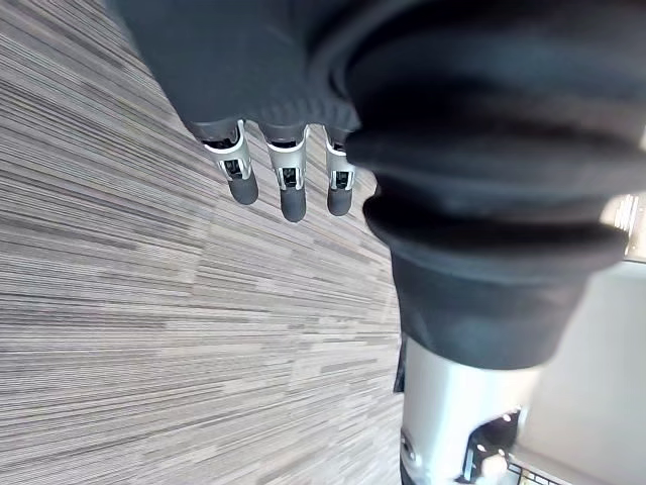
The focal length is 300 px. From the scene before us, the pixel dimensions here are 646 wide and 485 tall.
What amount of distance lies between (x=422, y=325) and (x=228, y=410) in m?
0.889

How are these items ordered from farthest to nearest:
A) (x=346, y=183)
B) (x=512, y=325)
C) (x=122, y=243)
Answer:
(x=122, y=243) > (x=346, y=183) > (x=512, y=325)

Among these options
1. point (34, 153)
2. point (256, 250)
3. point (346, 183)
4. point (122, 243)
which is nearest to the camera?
point (346, 183)

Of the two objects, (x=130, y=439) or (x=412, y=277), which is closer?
(x=412, y=277)

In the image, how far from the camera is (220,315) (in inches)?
28.82

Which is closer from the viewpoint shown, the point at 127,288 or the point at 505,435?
the point at 505,435

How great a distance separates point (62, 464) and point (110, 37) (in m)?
0.722

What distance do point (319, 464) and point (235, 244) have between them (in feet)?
3.395

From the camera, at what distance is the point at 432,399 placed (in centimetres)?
7.8

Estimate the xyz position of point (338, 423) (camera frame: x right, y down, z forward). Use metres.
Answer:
(0.030, 0.729, 1.309)

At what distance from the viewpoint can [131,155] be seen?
0.528m

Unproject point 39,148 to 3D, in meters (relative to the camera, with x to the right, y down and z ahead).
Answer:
(-0.421, -0.152, 0.435)

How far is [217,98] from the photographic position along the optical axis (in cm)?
7.7

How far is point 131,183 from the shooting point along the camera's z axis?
1.760ft

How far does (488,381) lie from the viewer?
0.069 m

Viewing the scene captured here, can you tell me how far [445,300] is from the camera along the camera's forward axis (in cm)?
6.1

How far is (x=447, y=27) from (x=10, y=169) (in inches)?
23.52

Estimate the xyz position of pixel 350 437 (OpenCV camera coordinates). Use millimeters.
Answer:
(89, 855, 1427)

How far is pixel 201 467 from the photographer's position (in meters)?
0.773

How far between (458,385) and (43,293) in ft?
2.037

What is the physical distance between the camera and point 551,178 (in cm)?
4.5

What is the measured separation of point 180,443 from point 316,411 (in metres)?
0.556
